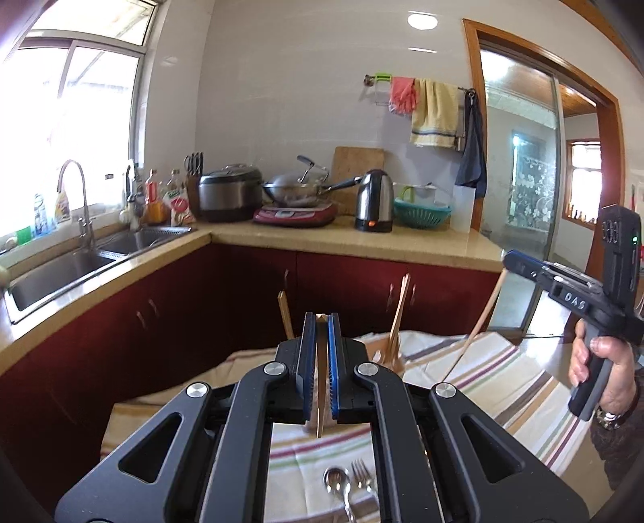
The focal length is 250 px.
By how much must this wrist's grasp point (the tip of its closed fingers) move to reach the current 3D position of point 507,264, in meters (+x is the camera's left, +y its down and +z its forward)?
(-0.183, -0.030, 0.065)

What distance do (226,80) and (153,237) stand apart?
3.621ft

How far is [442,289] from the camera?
0.75 m

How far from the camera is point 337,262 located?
2.611 ft

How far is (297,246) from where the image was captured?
0.80 metres

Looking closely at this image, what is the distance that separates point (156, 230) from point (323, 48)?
4.234 feet

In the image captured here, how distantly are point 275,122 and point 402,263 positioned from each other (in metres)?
1.06

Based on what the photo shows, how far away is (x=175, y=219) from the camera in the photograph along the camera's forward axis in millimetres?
956

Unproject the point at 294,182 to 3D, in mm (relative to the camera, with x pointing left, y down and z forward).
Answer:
(107, -302, 929)

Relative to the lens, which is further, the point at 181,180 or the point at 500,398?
the point at 181,180

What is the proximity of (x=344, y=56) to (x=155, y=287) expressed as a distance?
139.8 cm

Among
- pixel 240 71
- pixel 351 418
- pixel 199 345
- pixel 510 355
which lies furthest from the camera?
pixel 240 71

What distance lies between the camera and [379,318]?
823 millimetres

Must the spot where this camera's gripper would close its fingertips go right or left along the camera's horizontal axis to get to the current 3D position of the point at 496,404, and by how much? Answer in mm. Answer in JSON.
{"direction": "right", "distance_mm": 368}

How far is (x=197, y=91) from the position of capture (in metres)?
1.23

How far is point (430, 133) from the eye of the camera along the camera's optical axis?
0.98 m

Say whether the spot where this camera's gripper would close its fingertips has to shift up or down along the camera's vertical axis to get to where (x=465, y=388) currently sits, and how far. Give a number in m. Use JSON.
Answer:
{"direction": "down", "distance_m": 0.246}

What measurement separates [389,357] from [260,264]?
60.0 cm

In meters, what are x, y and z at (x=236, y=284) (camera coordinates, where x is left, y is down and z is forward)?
(0.333, 0.097, 0.923)

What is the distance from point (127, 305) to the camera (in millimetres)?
503

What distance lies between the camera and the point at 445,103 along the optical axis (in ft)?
2.98

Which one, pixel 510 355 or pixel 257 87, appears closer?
pixel 510 355

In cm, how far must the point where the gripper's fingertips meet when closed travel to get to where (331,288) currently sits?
70.4

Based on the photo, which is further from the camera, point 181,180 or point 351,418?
point 181,180

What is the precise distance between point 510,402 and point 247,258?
35.84 inches

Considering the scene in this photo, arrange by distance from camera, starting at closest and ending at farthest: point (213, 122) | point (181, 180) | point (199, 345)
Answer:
point (199, 345)
point (181, 180)
point (213, 122)

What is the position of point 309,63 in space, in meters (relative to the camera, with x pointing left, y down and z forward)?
(0.071, -1.097, 1.065)
